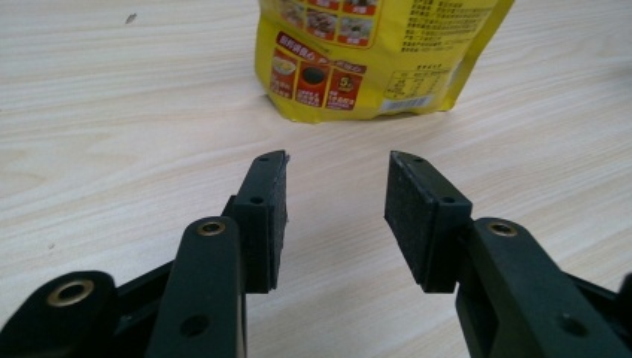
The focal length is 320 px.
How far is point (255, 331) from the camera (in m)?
0.129
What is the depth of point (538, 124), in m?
0.230
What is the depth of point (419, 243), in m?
0.086
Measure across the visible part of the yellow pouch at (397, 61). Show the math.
Physical size ≈ 12.7 cm
Endpoints: (255, 61), (476, 61)
Size in pixels = 476 − 255 = 221 px
